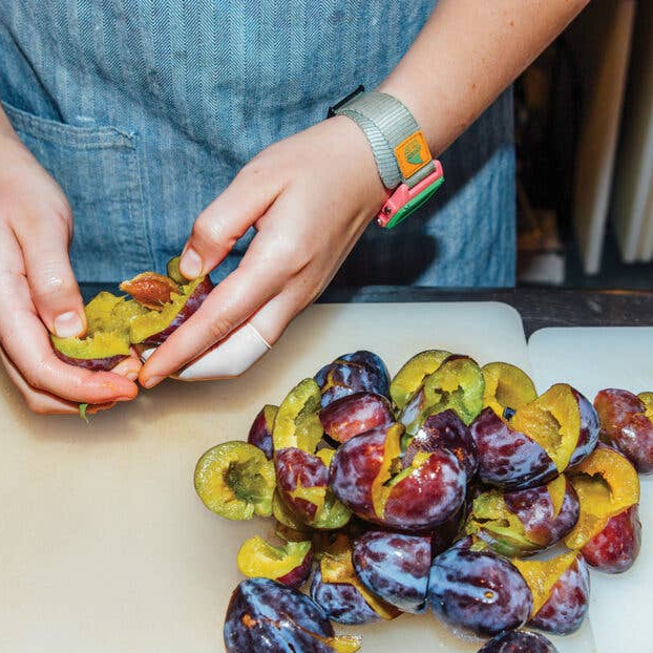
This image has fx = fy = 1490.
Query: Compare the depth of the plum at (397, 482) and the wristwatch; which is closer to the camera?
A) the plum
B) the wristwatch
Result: A) the plum
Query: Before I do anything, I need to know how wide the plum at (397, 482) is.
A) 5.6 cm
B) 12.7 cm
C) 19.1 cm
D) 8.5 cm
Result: A) 5.6 cm
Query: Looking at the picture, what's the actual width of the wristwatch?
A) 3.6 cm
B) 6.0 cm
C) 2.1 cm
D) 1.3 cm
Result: A) 3.6 cm
